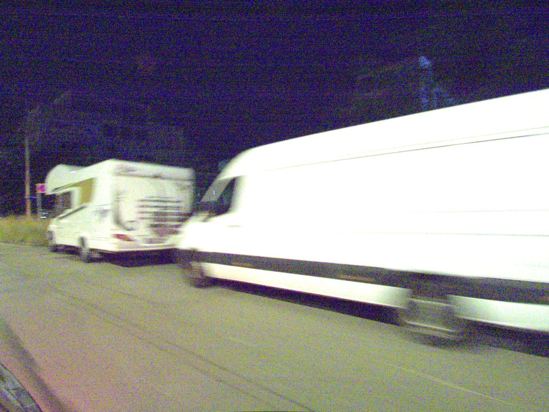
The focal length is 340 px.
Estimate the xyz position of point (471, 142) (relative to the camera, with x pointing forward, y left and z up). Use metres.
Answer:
(3.55, -2.04, 0.64)

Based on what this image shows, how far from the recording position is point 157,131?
57.7 metres

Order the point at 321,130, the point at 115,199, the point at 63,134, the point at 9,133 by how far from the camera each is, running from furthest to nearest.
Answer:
the point at 63,134 → the point at 9,133 → the point at 115,199 → the point at 321,130

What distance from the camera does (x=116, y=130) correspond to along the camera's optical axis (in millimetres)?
52728

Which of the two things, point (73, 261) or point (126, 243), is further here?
point (73, 261)

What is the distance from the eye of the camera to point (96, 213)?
30.4 feet

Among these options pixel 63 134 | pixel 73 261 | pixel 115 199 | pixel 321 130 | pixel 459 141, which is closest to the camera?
pixel 459 141

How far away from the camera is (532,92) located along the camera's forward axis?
330cm

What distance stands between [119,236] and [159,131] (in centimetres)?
5343

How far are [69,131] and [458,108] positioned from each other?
2143 inches

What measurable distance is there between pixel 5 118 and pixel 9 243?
652 inches

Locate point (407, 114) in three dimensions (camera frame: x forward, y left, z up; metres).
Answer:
(4.12, -1.61, 1.07)

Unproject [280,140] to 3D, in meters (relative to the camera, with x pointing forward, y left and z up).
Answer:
(5.46, -0.10, 1.01)

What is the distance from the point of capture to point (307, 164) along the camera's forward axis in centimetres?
496

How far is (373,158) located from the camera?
426 cm

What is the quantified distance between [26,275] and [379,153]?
8.07m

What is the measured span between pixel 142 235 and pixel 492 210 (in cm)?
799

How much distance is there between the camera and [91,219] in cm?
953

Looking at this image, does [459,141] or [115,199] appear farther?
[115,199]

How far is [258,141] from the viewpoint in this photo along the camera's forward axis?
18.2 feet

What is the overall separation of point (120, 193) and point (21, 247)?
834 cm

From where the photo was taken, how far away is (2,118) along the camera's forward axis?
29.2 meters
